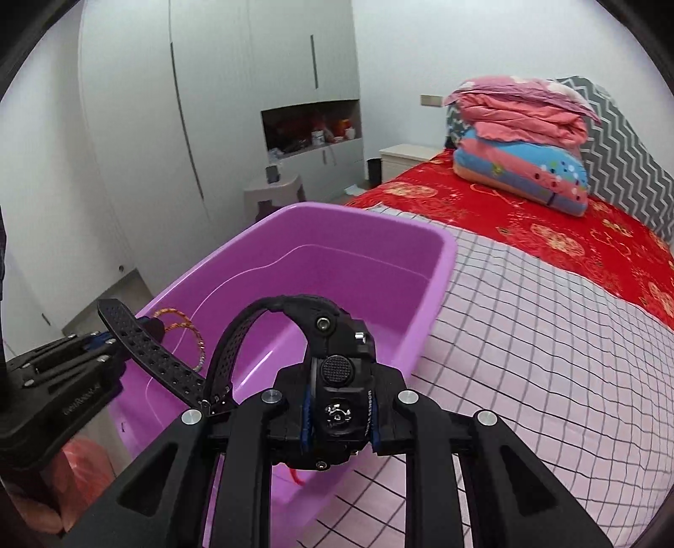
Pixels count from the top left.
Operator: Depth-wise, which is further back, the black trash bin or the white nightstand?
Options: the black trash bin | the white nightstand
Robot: the black trash bin
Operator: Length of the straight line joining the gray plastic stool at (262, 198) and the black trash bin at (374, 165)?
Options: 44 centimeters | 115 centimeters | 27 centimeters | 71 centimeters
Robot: 115 centimeters
